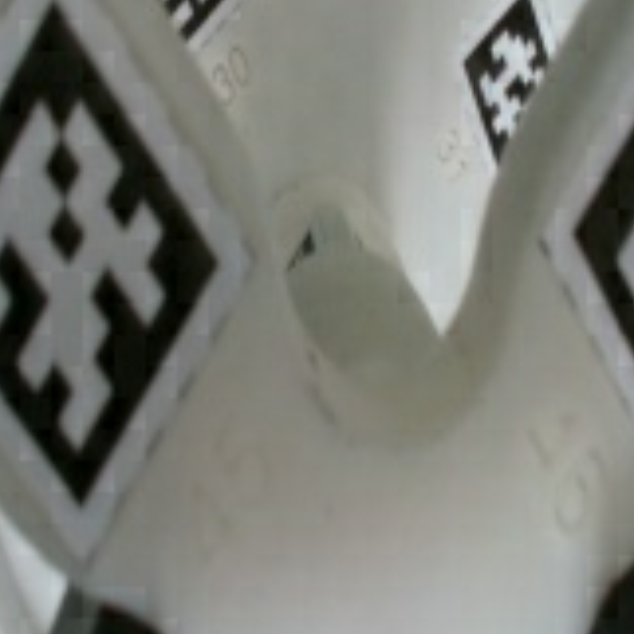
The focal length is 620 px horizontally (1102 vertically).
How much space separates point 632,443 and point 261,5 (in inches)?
3.85

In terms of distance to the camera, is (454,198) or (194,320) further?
(454,198)

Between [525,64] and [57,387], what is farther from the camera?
[525,64]

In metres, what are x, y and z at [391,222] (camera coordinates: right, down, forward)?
(0.017, -0.012, 0.143)

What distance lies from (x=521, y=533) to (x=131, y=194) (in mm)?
40

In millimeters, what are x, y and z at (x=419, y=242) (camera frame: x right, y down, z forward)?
(24, -10, 144)

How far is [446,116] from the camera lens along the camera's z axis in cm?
14.0

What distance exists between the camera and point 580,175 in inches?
2.05

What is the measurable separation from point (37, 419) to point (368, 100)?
0.318ft

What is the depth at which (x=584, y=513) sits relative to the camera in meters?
0.06

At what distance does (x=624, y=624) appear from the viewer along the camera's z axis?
0.197ft

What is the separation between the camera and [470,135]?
14.0 centimetres

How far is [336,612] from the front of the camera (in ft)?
0.20

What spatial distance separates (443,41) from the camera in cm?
13.7

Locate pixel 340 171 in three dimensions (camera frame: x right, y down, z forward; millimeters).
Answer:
(5, -19, 141)

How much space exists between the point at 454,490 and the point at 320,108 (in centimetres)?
8.8

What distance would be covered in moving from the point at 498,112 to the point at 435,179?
1.7 centimetres

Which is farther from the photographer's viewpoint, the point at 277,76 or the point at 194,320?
the point at 277,76

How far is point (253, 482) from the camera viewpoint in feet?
0.19

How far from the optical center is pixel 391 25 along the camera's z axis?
0.446 ft
